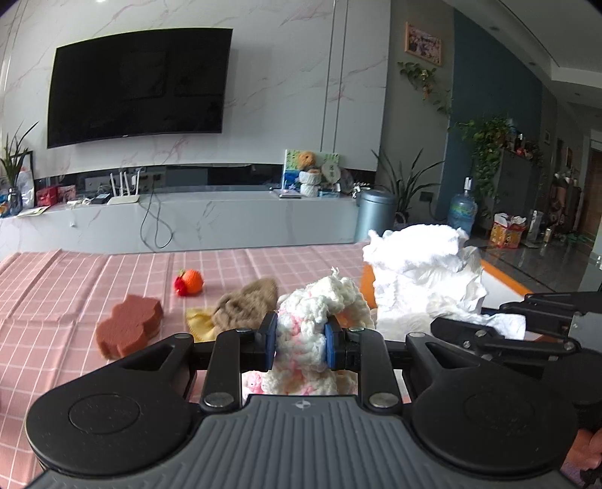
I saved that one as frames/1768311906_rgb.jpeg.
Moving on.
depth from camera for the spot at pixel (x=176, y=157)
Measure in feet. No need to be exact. Approx. 5 ft.
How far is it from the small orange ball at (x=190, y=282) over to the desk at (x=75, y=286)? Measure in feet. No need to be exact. Approx. 1 ft.
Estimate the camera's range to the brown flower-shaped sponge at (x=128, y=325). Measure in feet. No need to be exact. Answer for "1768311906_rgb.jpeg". Approx. 1 ft.
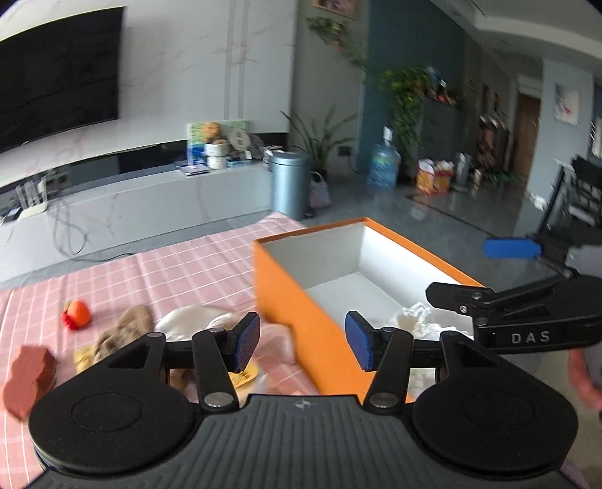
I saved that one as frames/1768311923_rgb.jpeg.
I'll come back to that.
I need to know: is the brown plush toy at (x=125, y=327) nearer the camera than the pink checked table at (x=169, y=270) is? Yes.
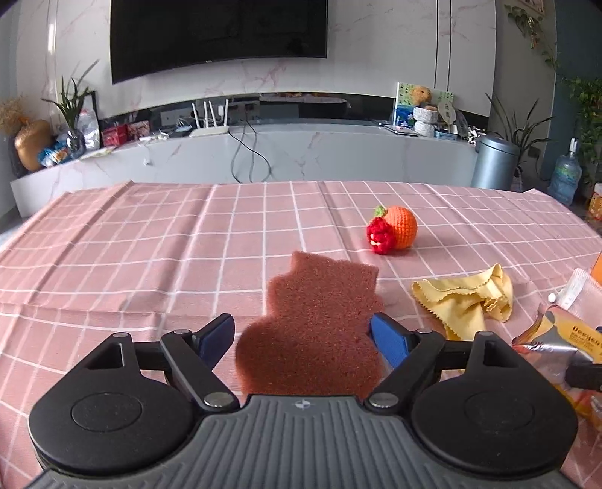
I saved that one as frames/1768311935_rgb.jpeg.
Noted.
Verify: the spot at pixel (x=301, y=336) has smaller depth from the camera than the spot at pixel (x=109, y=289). Yes.
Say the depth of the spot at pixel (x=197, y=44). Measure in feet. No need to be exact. Approx. 4 ft.
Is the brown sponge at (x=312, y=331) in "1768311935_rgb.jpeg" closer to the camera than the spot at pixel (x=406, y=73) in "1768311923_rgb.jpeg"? Yes.
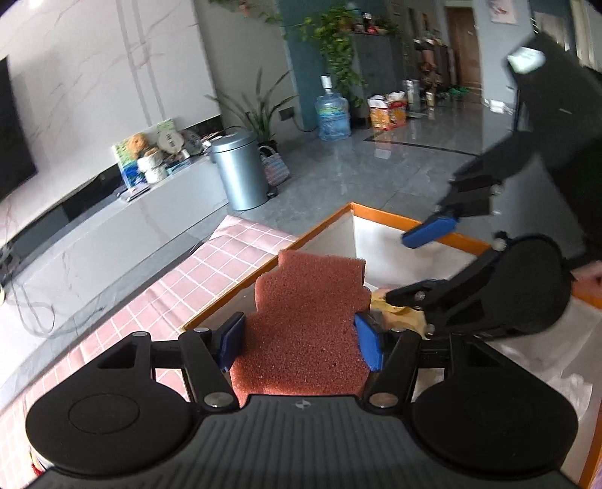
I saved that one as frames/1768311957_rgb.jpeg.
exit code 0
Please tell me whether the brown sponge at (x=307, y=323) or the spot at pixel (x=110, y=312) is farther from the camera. The spot at pixel (x=110, y=312).
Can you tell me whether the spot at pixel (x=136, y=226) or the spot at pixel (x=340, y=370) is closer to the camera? The spot at pixel (x=340, y=370).
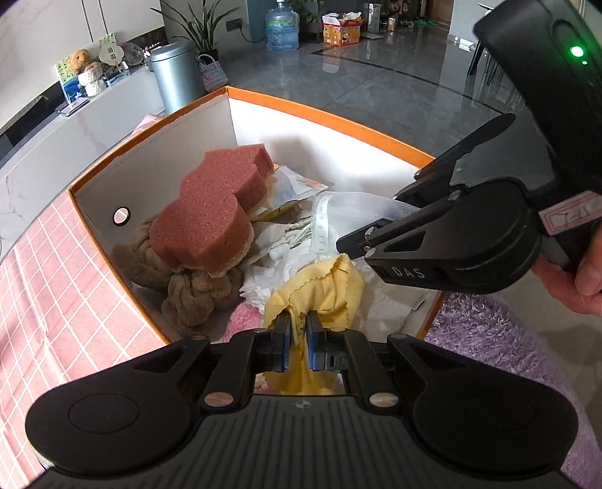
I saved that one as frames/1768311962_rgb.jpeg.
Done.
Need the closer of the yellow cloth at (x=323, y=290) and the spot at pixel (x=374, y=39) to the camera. The yellow cloth at (x=323, y=290).
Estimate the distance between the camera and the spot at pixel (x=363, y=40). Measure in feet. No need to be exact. Approx. 7 ft.
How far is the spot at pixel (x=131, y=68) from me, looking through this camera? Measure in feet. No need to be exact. Approx. 4 ft.
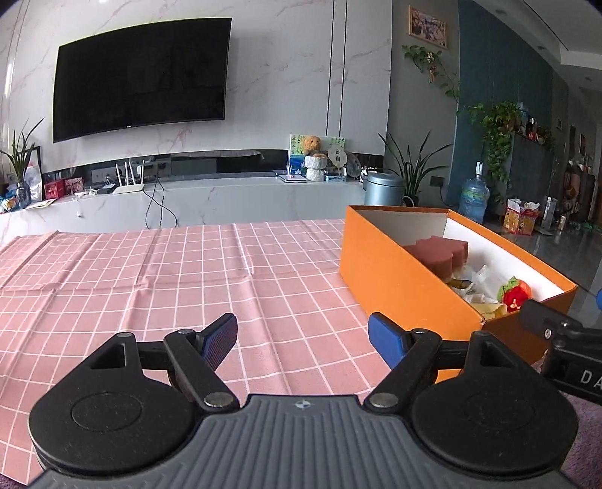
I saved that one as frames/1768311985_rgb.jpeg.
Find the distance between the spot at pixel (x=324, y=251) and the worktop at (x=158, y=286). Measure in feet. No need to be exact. Approx. 1 ft.
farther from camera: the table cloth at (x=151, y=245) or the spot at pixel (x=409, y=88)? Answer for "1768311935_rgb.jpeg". The spot at pixel (x=409, y=88).
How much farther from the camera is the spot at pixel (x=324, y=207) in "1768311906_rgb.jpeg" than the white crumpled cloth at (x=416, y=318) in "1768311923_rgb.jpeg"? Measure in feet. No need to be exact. 5 ft.
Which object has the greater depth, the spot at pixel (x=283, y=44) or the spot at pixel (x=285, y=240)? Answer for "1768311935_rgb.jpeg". The spot at pixel (x=283, y=44).
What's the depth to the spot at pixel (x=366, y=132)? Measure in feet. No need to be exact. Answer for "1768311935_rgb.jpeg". Approx. 4 ft.
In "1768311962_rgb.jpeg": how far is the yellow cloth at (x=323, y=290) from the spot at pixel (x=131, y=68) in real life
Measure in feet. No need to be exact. Approx. 6 ft.
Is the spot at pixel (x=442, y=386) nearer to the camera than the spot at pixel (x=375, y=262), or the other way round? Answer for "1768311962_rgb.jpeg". The spot at pixel (x=442, y=386).
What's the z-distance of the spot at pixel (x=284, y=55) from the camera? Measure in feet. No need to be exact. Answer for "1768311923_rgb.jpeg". Approx. 5 ft.
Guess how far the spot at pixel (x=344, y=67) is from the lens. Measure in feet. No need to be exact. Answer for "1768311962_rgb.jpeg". Approx. 5 ft.
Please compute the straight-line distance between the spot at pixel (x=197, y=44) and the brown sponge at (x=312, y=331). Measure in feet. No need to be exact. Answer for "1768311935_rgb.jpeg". Approx. 5 ft.
